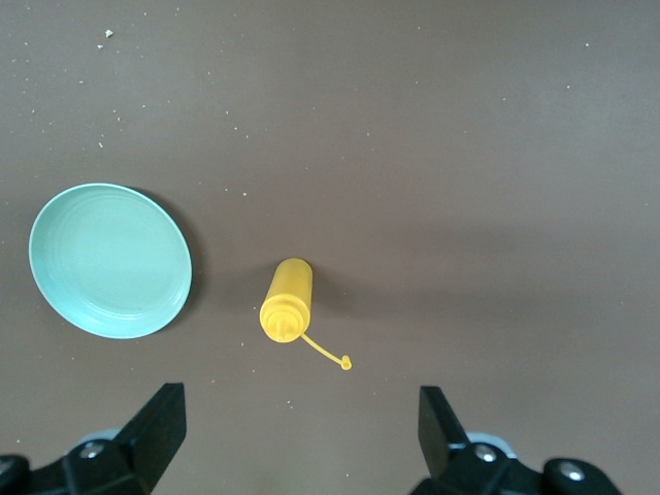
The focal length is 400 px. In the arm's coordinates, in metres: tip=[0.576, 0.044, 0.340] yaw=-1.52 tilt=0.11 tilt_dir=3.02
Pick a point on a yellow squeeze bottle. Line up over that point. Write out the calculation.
Yellow squeeze bottle: at (285, 315)
Going straight down, the gripper lands at: (326, 235)
Offset right in the image ≈ -0.035 m
Offset up in the image ≈ -0.046 m
Image right, in the arm's axes = (cos(yaw), sin(yaw)) = (cos(-1.52), sin(-1.52)) = (0.051, -0.999)
Image up, in the arm's axes = (-sin(yaw), cos(yaw)) = (0.999, 0.051)
Move = offset right · image right + offset up · image up = -0.035 · (0.051, -0.999) + (-0.046) · (0.999, 0.051) = (-0.048, 0.033) m
New position = tip + move = (0.576, 0.044) + (-0.048, 0.033) = (0.528, 0.077) m
Length of the move = √((-0.048)² + 0.033²) = 0.058 m
Already lined up (within 0.02 m)? 0.058 ≥ 0.02, so no
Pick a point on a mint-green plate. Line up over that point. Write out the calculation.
Mint-green plate: at (110, 265)
Going straight down, the gripper lands at: (326, 235)
Offset right in the image ≈ -0.276 m
Offset up in the image ≈ -0.035 m
Image right, in the arm's axes = (cos(yaw), sin(yaw)) = (cos(-1.52), sin(-1.52)) = (0.051, -0.999)
Image up, in the arm's axes = (-sin(yaw), cos(yaw)) = (0.999, 0.051)
Move = offset right · image right + offset up · image up = -0.276 · (0.051, -0.999) + (-0.035) · (0.999, 0.051) = (-0.049, 0.274) m
New position = tip + move = (0.576, 0.044) + (-0.049, 0.274) = (0.527, 0.318) m
Length of the move = √((-0.049)² + 0.274²) = 0.278 m
Already lined up (within 0.02 m)? 0.278 ≥ 0.02, so no
